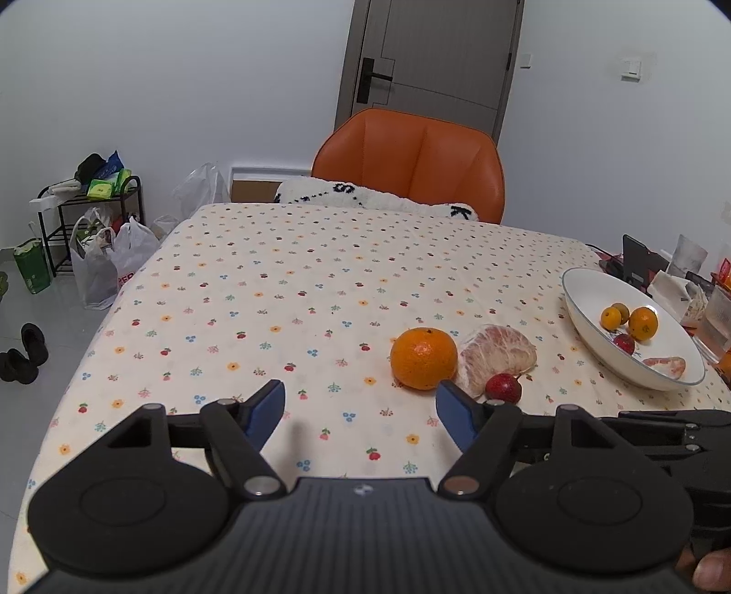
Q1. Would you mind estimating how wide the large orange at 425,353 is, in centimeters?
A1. 4.3 centimeters

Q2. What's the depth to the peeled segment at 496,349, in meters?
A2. 0.237 meters

